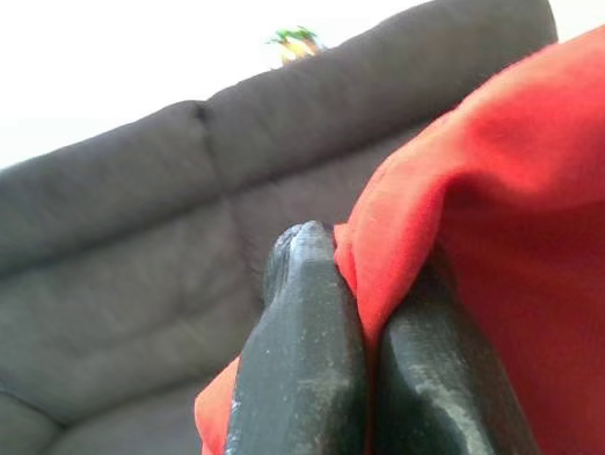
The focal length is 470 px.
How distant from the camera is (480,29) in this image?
81.1 centimetres

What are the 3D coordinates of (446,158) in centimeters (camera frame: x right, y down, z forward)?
(2.0, -0.9, 6.2)

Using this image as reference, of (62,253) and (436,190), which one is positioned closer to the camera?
(436,190)

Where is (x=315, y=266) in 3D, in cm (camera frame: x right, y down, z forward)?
(0.2, 0.6, 6.9)

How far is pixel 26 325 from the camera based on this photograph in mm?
918

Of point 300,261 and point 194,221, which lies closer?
point 300,261

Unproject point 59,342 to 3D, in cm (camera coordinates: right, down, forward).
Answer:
(-46.2, 21.9, 91.0)

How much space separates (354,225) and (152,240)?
0.897 meters

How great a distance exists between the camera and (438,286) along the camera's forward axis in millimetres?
64

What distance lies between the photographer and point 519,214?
0.217ft

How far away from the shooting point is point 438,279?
6.5 centimetres

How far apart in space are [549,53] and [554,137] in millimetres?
14

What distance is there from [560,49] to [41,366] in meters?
1.043

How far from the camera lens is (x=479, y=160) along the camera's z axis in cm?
6.2

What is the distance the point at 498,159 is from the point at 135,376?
0.945m

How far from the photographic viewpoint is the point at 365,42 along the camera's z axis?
0.832 m

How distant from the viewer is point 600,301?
3.23 inches

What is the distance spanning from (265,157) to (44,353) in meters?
0.564

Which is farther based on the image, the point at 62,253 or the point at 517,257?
the point at 62,253

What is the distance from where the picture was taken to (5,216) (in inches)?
35.64

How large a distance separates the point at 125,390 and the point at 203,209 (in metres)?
0.369
